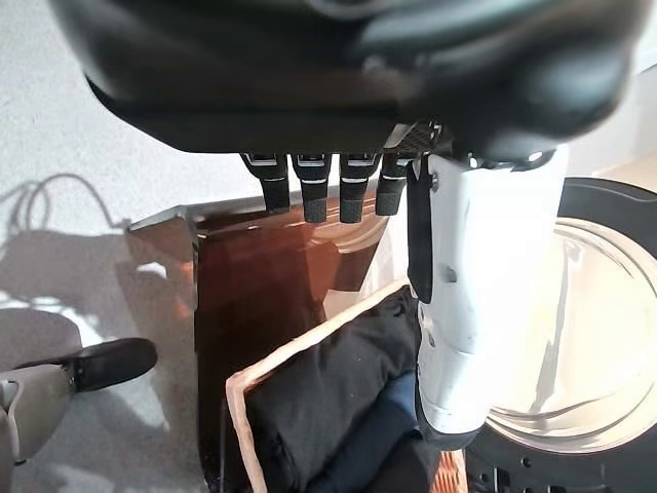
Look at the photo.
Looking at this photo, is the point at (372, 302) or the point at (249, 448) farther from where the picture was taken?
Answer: The point at (372, 302)
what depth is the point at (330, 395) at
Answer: Around 291 mm
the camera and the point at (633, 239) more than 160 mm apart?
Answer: Yes
